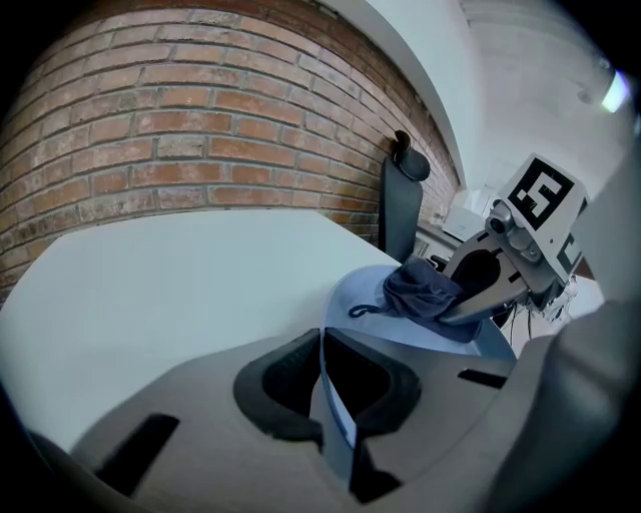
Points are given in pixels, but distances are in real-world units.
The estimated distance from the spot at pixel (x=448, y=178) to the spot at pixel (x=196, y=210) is 2121 mm.
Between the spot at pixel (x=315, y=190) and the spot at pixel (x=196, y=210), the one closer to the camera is the spot at pixel (x=196, y=210).
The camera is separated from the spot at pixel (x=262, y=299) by 166 mm.
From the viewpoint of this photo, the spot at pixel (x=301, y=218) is 423 mm away.
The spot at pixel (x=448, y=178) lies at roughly 1281 mm from the camera.
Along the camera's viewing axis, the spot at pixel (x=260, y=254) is 236 mm out.
